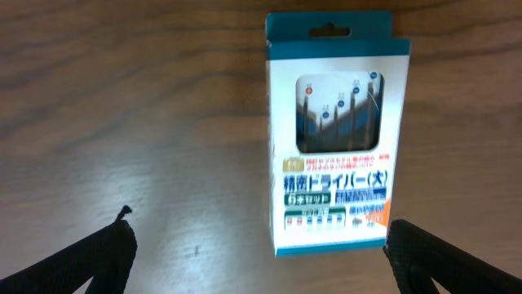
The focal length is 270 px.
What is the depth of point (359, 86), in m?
0.159
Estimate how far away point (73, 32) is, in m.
0.145
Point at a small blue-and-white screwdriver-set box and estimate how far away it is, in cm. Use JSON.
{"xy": [338, 61], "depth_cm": 13.9}
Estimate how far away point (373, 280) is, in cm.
21.1
